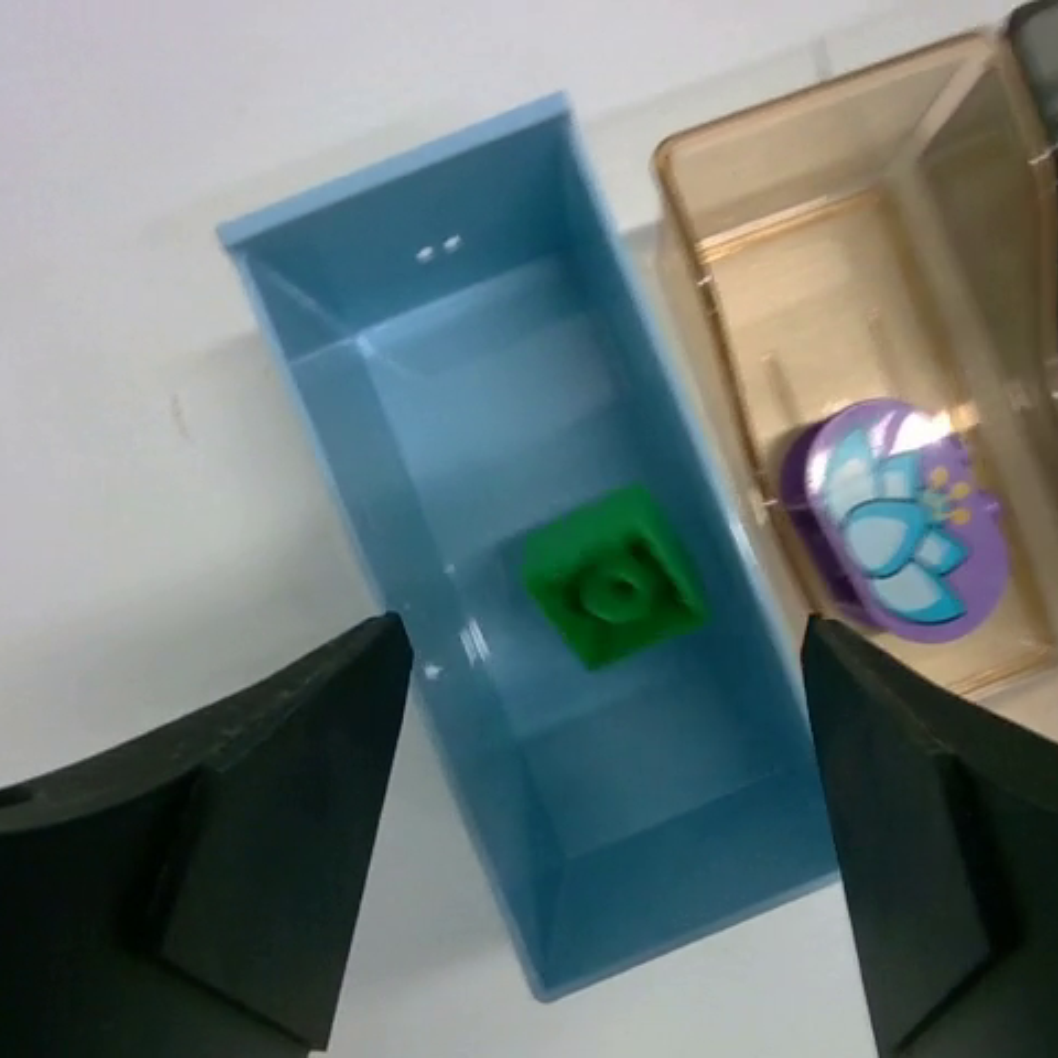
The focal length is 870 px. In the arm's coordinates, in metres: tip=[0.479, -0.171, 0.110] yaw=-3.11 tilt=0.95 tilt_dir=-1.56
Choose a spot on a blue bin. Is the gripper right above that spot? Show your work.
Blue bin: pixel (452, 314)
Going straight down, the gripper lands at: (606, 623)
Error right in the picture ~ -0.042 m
Error up in the picture ~ 0.086 m
Picture right, in the arm's axes = (cos(yaw), sin(yaw)) = (cos(-3.11), sin(-3.11)) = (-1.000, -0.032)
Picture up, in the arm's axes = (-sin(yaw), cos(yaw)) = (0.032, -1.000)
Move = error right * picture right + error up * picture up = -0.042 * (-1.000, -0.032) + 0.086 * (0.032, -1.000) = (0.045, -0.085) m
Goal = tip + move = (0.479, -0.171) + (0.045, -0.085) = (0.524, -0.256) m
Length of the move = sqrt(0.045**2 + (-0.085)**2) = 0.096 m
Lined up (within 0.02 m)? 0.096 >= 0.02, so no
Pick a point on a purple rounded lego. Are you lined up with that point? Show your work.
Purple rounded lego: pixel (893, 519)
Going straight down, the gripper lands at: (606, 623)
Error right in the picture ~ 0.070 m
Error up in the picture ~ 0.026 m
Picture right, in the arm's axes = (cos(yaw), sin(yaw)) = (cos(-3.11), sin(-3.11)) = (-1.000, -0.032)
Picture up, in the arm's axes = (-sin(yaw), cos(yaw)) = (0.032, -1.000)
Move = error right * picture right + error up * picture up = 0.070 * (-1.000, -0.032) + 0.026 * (0.032, -1.000) = (-0.069, -0.028) m
Goal = tip + move = (0.479, -0.171) + (-0.069, -0.028) = (0.410, -0.199) m
Length of the move = sqrt((-0.069)**2 + (-0.028)**2) = 0.074 m
Lined up (within 0.02 m)? 0.074 >= 0.02, so no
